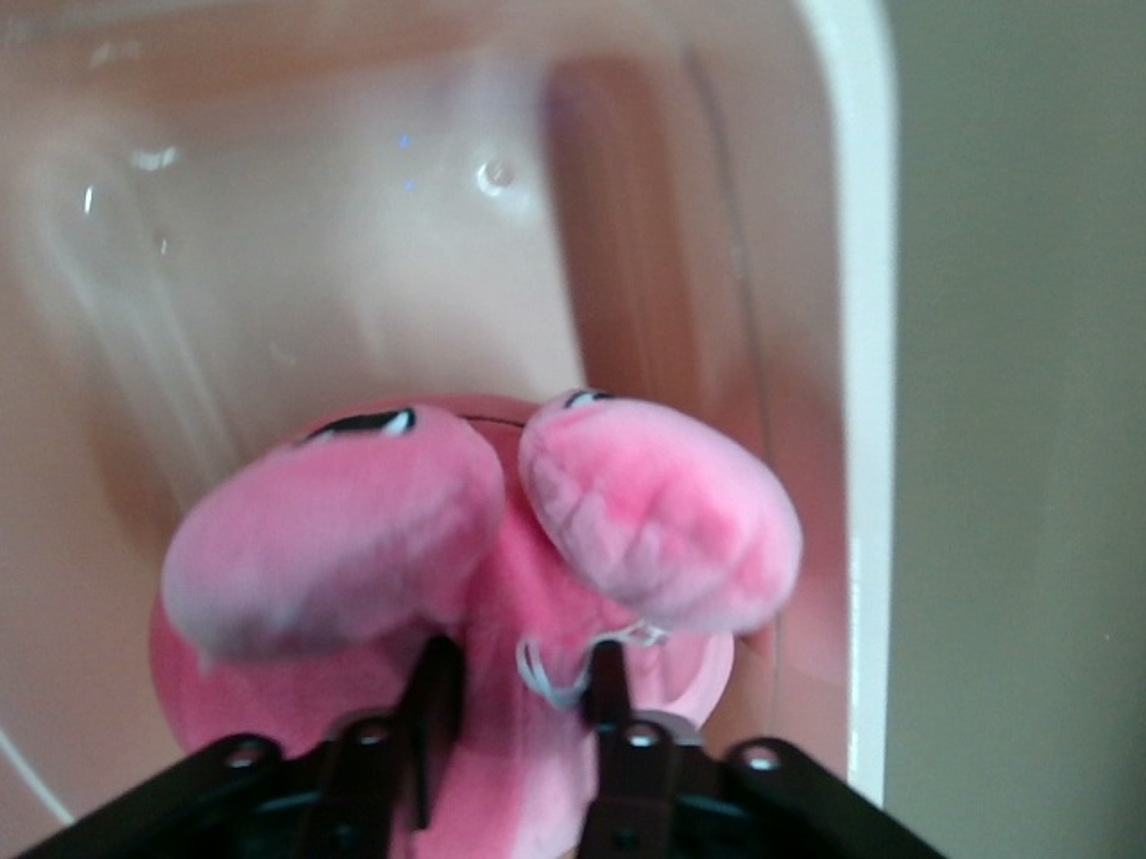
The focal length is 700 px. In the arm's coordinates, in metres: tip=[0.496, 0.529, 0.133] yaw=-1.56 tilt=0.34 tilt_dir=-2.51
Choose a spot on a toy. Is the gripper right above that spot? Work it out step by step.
Toy: at (520, 528)
Spot straight below the gripper: (531, 684)
Gap right in the picture ≈ -0.001 m
Gap up in the picture ≈ 0.039 m
Picture right, in the arm's axes = (cos(yaw), sin(yaw)) = (cos(-1.56), sin(-1.56)) = (0.011, -1.000)
Picture up, in the arm's axes = (-sin(yaw), cos(yaw)) = (1.000, 0.011)
Move = gap right × picture right + gap up × picture up = -0.001 × (0.011, -1.000) + 0.039 × (1.000, 0.011) = (0.039, 0.001) m
Target = tip + move = (0.496, 0.529) + (0.039, 0.001) = (0.535, 0.530) m
Length of the move = √(0.039² + 0.001²) = 0.039 m
Lined up (within 0.02 m)? 0.039 ≥ 0.02, so no
